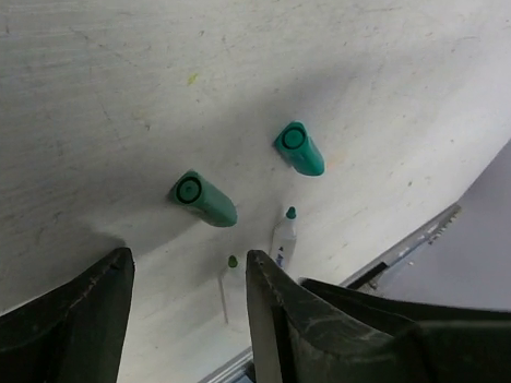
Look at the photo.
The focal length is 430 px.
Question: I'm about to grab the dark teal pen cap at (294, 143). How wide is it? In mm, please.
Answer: It's about 13 mm across.

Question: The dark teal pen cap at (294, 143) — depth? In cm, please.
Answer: Its depth is about 16.1 cm.

